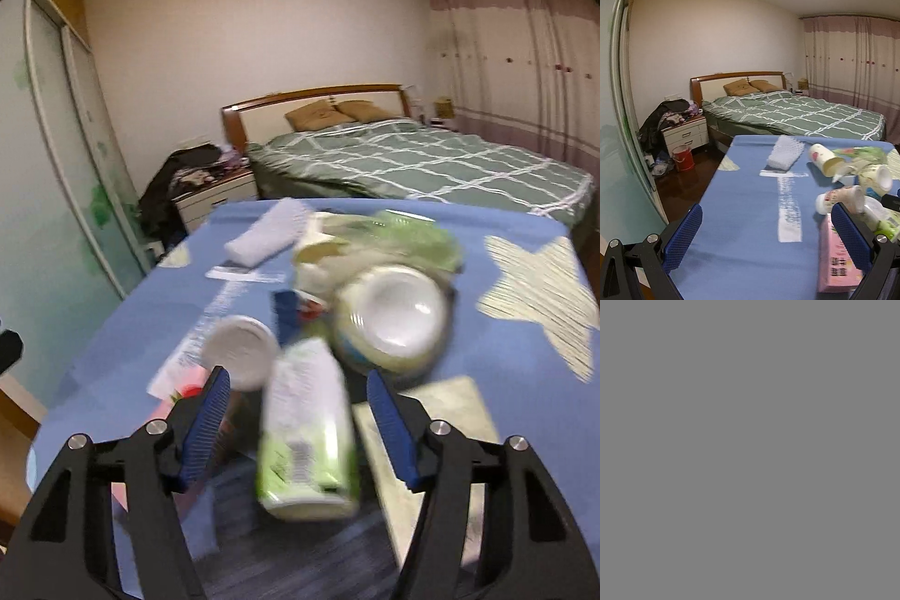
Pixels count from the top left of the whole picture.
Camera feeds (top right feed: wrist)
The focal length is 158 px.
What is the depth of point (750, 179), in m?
0.376
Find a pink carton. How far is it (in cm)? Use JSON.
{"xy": [839, 251], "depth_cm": 16.9}
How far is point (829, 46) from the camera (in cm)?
242.3
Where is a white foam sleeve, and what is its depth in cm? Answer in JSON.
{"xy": [785, 155], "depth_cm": 43.8}
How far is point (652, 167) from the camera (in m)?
1.571
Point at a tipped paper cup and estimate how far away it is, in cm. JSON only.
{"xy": [824, 159], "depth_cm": 35.5}
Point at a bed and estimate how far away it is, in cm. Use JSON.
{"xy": [791, 113], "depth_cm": 155.9}
